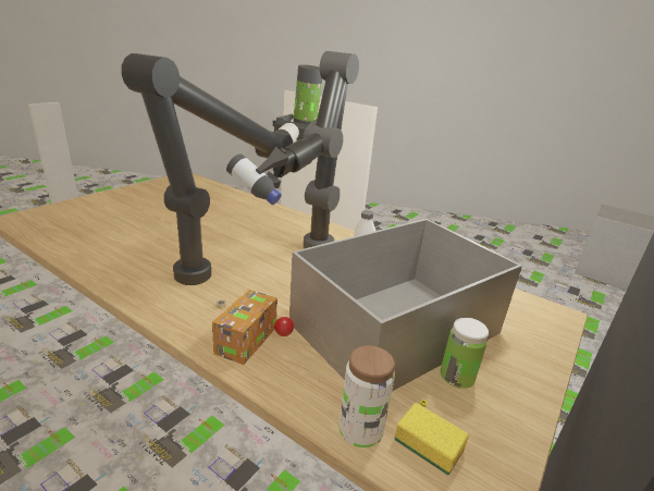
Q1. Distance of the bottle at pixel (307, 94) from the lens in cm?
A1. Somewhere near 128.1 centimeters.

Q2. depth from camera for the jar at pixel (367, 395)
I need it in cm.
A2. Close to 59.3 centimeters.

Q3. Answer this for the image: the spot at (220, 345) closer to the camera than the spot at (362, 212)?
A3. Yes

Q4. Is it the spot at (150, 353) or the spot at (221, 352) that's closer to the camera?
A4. Should be the spot at (221, 352).

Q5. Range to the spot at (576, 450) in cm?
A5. Close to 80.0 centimeters.

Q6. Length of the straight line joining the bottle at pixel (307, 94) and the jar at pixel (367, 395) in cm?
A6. They're about 96.0 centimeters apart.

